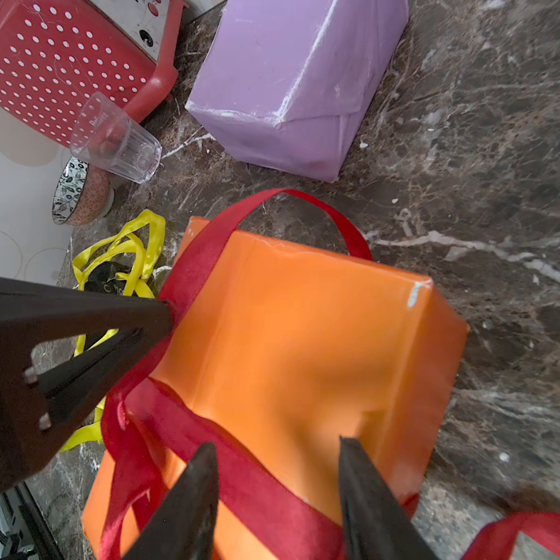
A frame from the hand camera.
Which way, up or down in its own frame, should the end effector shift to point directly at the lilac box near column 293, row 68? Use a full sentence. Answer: For pointing at the lilac box near column 293, row 68, the required vertical shift in the gripper frame is up.
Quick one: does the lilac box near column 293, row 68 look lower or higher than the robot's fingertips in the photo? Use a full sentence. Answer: In the photo, the lilac box near column 293, row 68 appears higher than the robot's fingertips.
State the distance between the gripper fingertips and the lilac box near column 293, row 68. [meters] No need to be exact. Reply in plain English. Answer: Straight-line range from the fingertips to the lilac box near column 293, row 68: 0.21 m.
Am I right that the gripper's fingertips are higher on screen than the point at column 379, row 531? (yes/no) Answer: Yes.
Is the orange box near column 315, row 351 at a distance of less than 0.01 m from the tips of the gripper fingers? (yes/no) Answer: No
